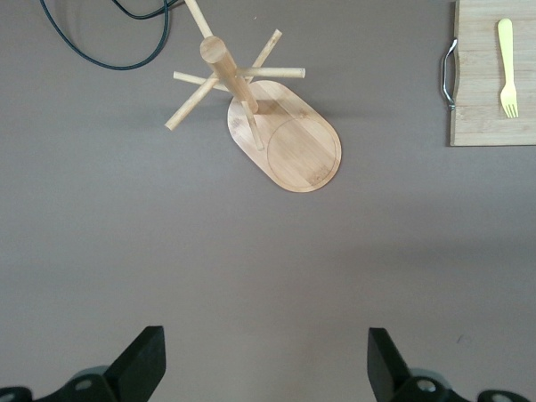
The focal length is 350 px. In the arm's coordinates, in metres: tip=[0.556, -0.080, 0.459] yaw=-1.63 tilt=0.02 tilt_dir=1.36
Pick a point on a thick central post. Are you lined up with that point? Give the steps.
Thick central post: pixel (215, 52)
Where the gripper would land: (287, 229)
Error right in the picture ≈ -0.057 m
Error up in the picture ≈ 0.201 m
Picture right, in the arm's axes = (cos(yaw), sin(yaw)) = (cos(-1.63), sin(-1.63)) = (-0.059, -0.998)
Picture up, in the arm's axes = (-sin(yaw), cos(yaw)) = (0.998, -0.059)
Move = error right × picture right + error up × picture up = -0.057 × (-0.059, -0.998) + 0.201 × (0.998, -0.059) = (0.204, 0.045) m
Target = tip + move = (0.556, -0.080) + (0.204, 0.045) = (0.760, -0.035) m
Length of the move = √(0.204² + 0.045²) = 0.209 m
Lined up (within 0.02 m)? 0.209 ≥ 0.02, so no
